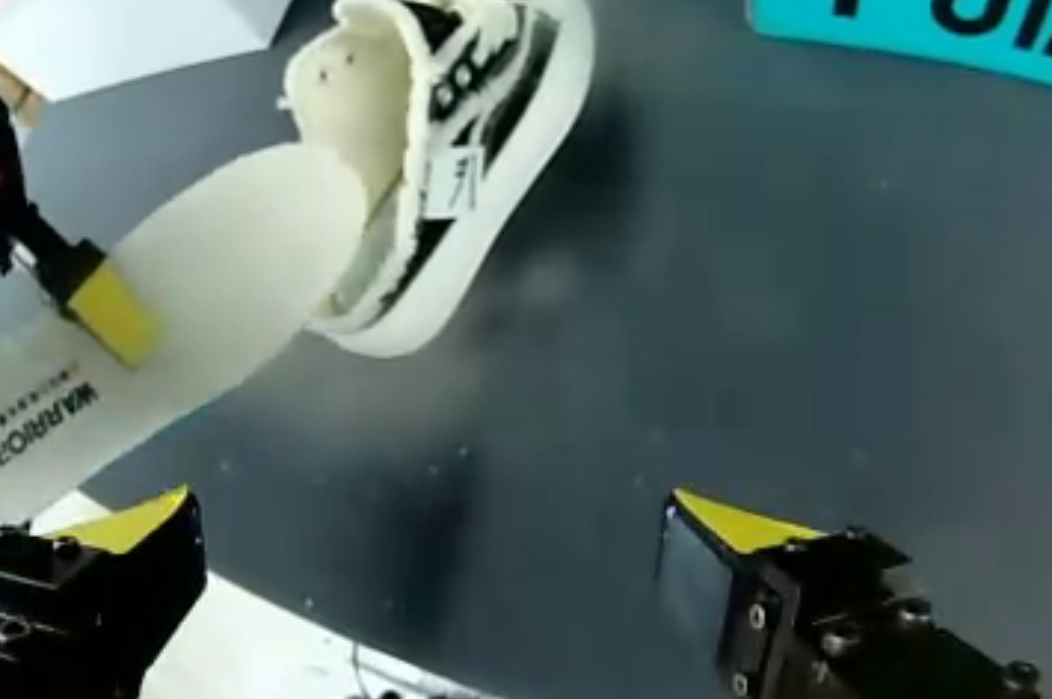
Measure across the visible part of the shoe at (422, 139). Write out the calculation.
Physical size: about 13.9 cm
Edges: (293, 57), (518, 200)
Apparent size = sqrt((518 - 293)^2 + (200 - 57)^2) = 267 px
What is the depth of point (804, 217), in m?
0.27
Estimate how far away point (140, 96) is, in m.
0.55
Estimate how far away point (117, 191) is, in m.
0.50
